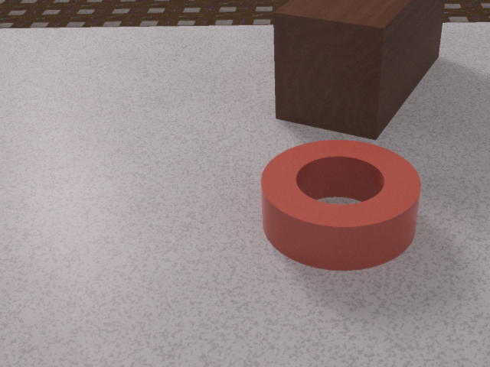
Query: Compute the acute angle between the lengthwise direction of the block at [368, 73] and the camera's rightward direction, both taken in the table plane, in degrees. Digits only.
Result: 61
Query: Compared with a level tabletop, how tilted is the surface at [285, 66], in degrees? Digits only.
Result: 90
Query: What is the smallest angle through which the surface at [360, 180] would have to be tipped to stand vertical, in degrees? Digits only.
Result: 0
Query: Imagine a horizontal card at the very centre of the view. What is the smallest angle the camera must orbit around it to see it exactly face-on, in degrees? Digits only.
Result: 57
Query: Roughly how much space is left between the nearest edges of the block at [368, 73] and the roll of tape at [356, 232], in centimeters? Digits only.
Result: 3.5
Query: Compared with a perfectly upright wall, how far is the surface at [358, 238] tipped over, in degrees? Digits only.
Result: 0
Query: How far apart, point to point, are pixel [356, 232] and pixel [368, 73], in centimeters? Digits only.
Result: 9.4
